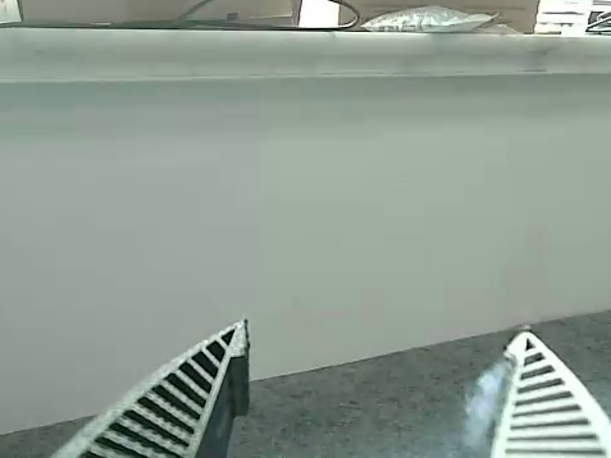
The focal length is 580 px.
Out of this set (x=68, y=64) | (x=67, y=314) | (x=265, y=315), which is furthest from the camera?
(x=265, y=315)

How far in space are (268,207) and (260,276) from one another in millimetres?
55

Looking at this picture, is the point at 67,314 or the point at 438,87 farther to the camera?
the point at 438,87

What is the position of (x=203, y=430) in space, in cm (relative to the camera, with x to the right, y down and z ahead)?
(-1.7, 3.4, 9.5)

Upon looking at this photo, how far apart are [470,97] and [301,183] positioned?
0.15 meters

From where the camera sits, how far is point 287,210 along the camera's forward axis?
0.44 metres

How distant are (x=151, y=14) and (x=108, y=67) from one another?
0.06 meters

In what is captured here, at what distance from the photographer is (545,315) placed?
577 mm

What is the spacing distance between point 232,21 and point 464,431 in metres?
0.33

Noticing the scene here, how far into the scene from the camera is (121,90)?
14.35 inches

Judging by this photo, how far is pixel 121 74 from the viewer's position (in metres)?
0.35

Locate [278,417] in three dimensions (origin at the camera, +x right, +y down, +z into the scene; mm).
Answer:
(-19, 137, 414)

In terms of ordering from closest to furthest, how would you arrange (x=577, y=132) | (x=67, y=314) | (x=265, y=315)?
1. (x=67, y=314)
2. (x=265, y=315)
3. (x=577, y=132)

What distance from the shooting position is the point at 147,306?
411 mm

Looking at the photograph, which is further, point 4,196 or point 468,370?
point 468,370

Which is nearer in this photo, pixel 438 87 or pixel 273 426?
pixel 273 426

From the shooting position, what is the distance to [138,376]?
0.42 m

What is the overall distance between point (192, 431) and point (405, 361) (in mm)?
426

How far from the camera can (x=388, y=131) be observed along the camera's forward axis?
1.477 feet

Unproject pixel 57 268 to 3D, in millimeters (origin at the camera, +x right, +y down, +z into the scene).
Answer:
(-166, 26, 379)

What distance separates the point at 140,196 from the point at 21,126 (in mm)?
84

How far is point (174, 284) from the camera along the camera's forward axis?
416mm

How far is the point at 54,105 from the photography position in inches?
13.83
